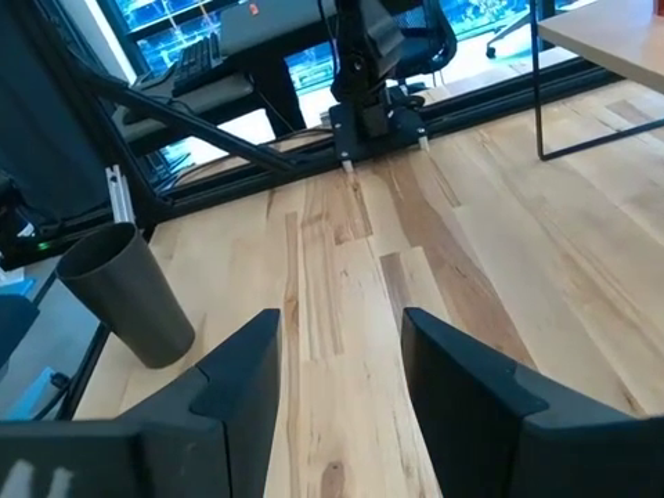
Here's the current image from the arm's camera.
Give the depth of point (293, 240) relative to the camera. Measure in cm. Somewhere near 54.0 centimetres.
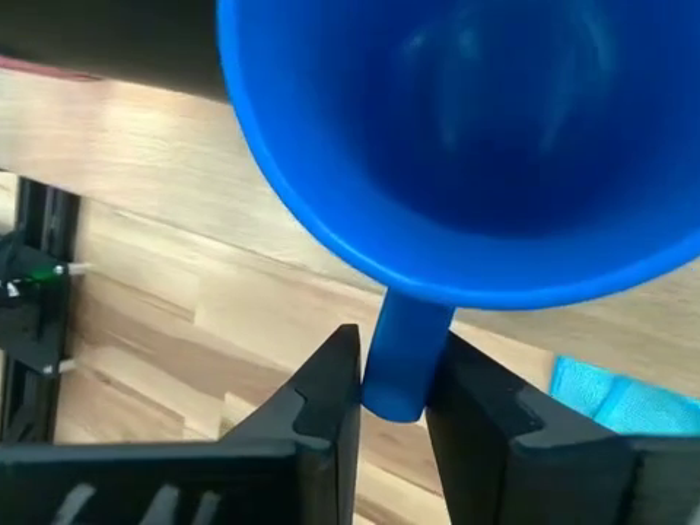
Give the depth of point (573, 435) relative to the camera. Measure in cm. Somewhere near 5.9 centimetres.
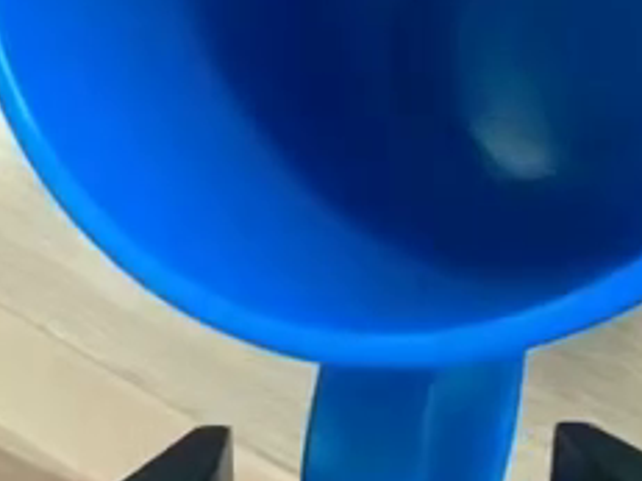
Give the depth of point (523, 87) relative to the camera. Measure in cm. Somewhere near 15.5 centimetres.
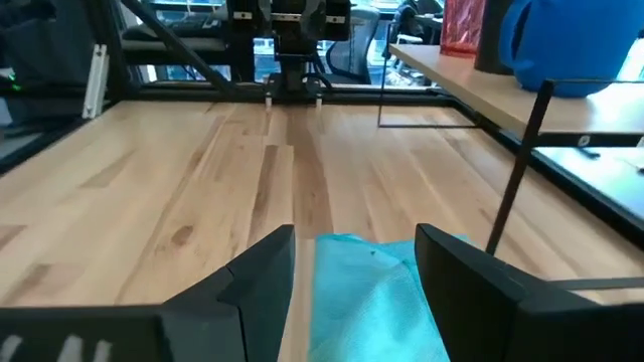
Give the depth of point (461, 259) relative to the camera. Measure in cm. Somewhere near 7.6 centimetres.
